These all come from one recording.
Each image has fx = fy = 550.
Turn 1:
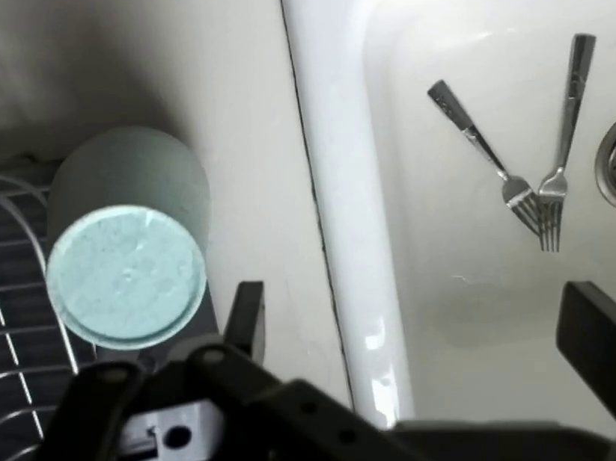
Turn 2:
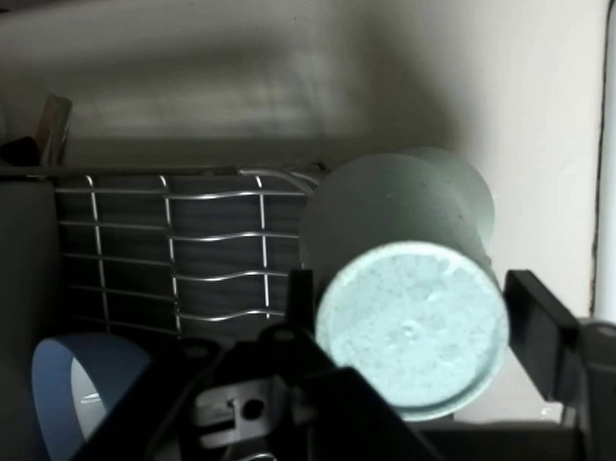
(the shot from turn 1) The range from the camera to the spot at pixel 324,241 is 0.39m.
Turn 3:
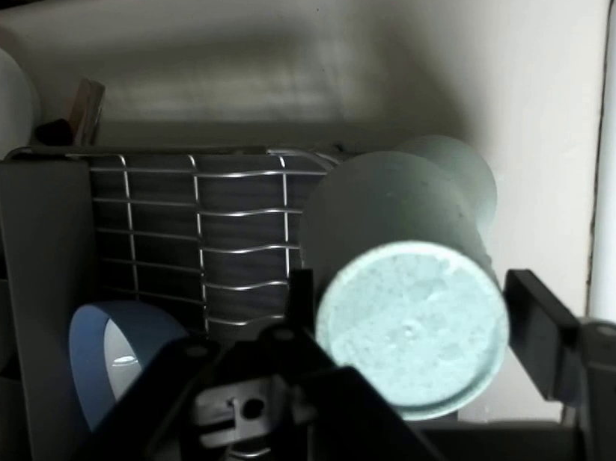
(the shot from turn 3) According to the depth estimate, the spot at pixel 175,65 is 0.53m from the camera.
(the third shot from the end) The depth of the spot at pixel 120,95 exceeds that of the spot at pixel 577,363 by 0.23m.
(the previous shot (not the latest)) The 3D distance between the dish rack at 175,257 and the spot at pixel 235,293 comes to 0.06m.
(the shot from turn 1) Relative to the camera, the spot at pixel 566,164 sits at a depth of 0.55m.
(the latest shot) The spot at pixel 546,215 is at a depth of 0.40m.
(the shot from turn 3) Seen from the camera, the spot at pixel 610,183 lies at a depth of 0.37m.
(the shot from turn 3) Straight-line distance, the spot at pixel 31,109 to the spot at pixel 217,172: 0.28m.
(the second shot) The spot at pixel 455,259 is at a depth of 0.15m.
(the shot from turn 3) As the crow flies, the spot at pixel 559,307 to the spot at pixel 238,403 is 0.08m.
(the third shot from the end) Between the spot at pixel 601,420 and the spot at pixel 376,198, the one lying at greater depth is the spot at pixel 601,420.
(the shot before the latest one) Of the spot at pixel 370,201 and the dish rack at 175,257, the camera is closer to the spot at pixel 370,201.
